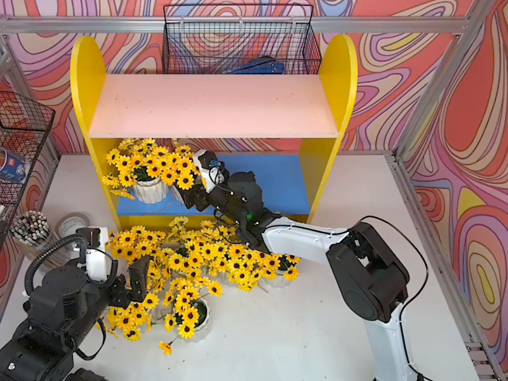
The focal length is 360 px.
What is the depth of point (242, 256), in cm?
81.3
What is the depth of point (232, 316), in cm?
88.9
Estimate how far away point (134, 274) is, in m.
0.605
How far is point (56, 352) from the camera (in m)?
0.500
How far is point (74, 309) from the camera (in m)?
0.489
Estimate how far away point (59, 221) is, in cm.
101.0
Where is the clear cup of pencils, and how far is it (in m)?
(32, 231), 0.816 m
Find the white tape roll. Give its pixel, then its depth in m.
(68, 224), 1.020 m
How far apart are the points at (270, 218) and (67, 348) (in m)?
0.439
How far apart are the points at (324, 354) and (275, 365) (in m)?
0.116
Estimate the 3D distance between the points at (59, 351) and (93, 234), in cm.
16.9
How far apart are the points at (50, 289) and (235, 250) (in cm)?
44.4
